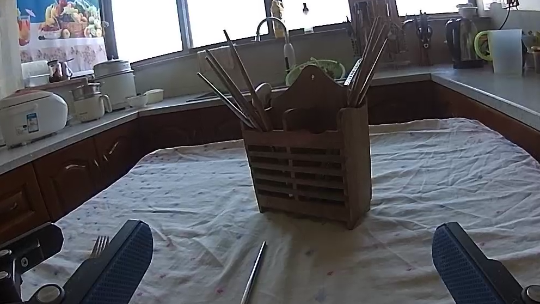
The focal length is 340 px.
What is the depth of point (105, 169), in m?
1.33
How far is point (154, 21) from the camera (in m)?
2.27
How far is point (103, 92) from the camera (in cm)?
174.7
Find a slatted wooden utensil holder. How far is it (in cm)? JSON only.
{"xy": [312, 165], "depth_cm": 38.2}
